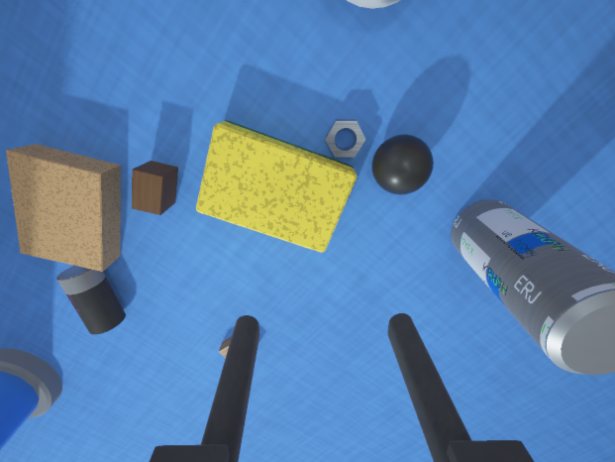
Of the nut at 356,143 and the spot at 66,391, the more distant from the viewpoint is the spot at 66,391.
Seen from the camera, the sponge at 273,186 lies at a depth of 23.9cm.
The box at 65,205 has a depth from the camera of 24.7cm.
